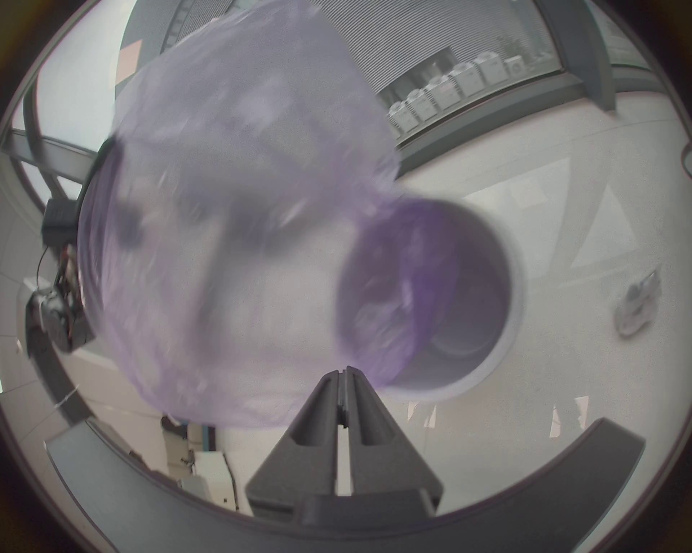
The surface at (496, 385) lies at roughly 23.2 cm from the camera.
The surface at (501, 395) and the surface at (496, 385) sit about 2.0 cm from each other.
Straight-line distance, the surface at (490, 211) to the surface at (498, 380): 32.4 cm.
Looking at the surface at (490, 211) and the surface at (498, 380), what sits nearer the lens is the surface at (498, 380).
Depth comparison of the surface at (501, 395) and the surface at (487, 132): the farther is the surface at (487, 132).
